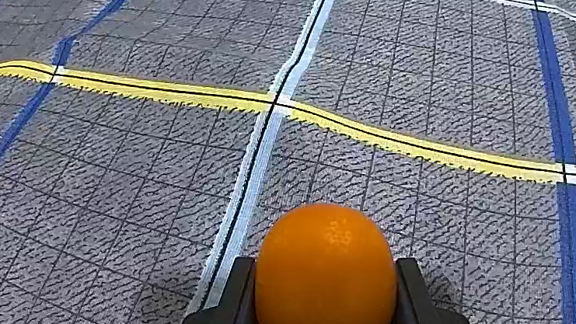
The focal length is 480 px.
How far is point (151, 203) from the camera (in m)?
0.142
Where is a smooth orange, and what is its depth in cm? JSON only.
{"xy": [326, 287], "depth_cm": 9.7}
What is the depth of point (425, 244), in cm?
13.1
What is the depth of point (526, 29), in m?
0.200
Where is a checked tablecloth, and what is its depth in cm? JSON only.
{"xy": [404, 57], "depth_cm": 18.6}
